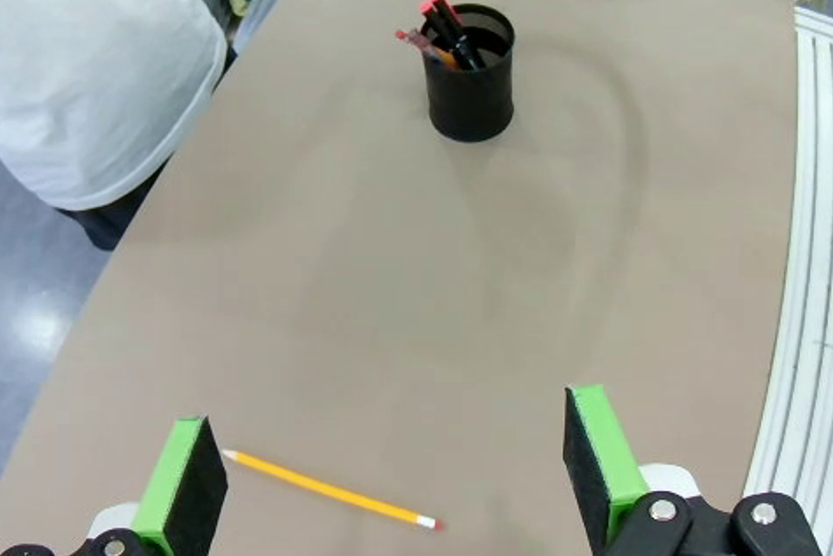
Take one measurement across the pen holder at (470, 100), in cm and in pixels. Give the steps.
Actual span ~ 7.4 cm
Edges: (424, 71), (510, 73)
Span in the image = sqrt((510 - 424)**2 + (73 - 71)**2) = 86 px
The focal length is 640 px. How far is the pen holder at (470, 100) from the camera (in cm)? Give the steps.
Distance from the camera = focal length * actual span / span in the image = 640 * 7.4 / 86 = 55.1 cm
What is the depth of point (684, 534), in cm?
8.7
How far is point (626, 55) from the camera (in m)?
0.61
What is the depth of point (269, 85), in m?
0.67
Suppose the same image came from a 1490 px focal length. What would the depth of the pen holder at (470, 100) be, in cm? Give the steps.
Distance from the camera = focal length * actual span / span in the image = 1490 * 7.4 / 86 = 128.2 cm
